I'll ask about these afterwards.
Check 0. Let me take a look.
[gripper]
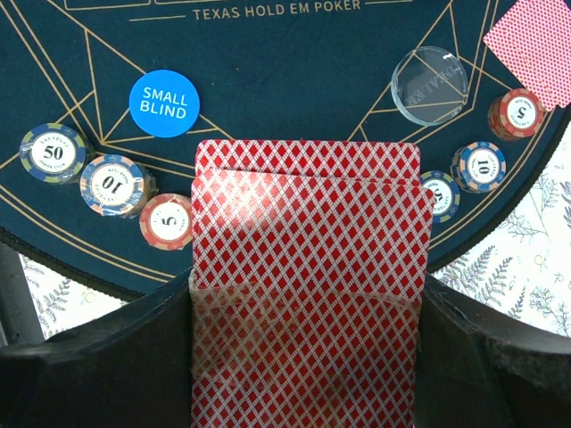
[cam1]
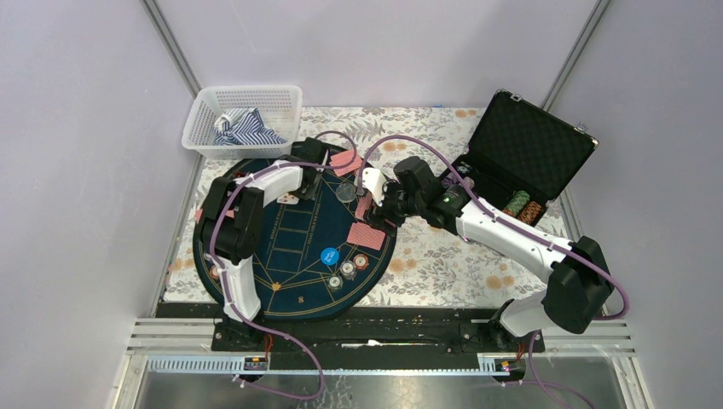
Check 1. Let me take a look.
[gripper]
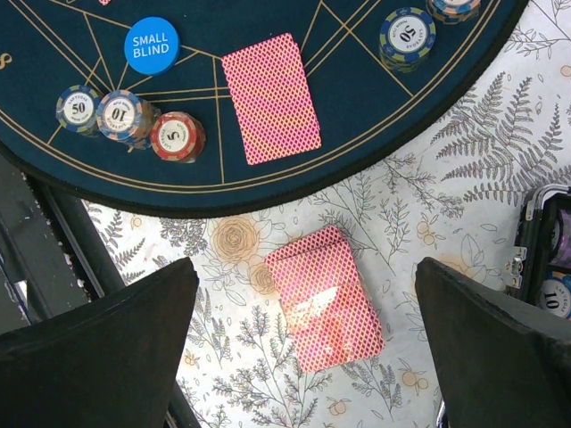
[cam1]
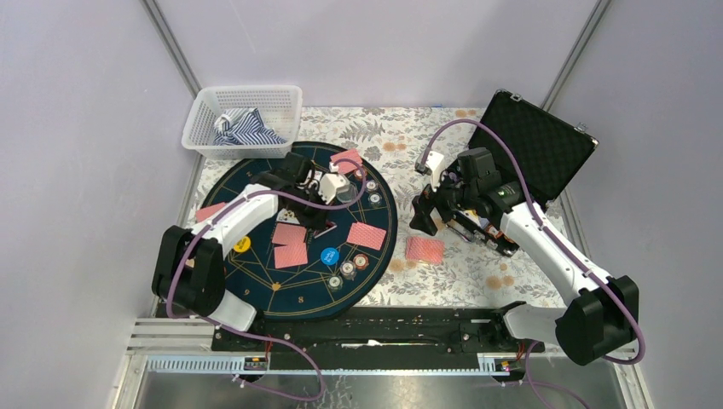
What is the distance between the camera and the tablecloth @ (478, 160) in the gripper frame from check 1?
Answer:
29.0 centimetres
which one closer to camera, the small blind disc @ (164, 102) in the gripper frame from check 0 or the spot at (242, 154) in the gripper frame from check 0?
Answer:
the spot at (242, 154) in the gripper frame from check 0
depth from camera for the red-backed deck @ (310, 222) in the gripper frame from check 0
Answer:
10.4 centimetres
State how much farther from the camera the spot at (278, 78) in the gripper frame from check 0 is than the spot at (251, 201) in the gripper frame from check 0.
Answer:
19.7 centimetres
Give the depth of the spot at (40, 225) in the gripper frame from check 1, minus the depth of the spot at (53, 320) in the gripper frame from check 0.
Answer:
7.8 centimetres
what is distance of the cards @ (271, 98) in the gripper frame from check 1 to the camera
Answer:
31.9 centimetres
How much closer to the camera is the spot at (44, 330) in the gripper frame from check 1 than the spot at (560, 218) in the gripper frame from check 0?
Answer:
24.4 centimetres
